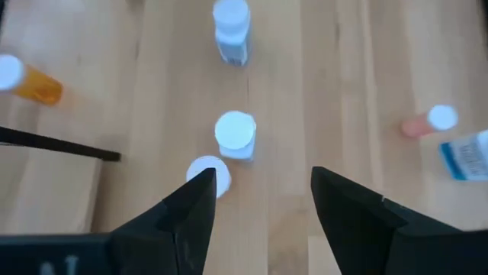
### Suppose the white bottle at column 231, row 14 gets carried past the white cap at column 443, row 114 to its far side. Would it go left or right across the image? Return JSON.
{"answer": "right"}

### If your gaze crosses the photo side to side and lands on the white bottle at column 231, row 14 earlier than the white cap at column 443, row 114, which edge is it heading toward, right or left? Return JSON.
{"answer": "right"}

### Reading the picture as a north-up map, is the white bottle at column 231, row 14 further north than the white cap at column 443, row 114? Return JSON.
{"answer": "yes"}

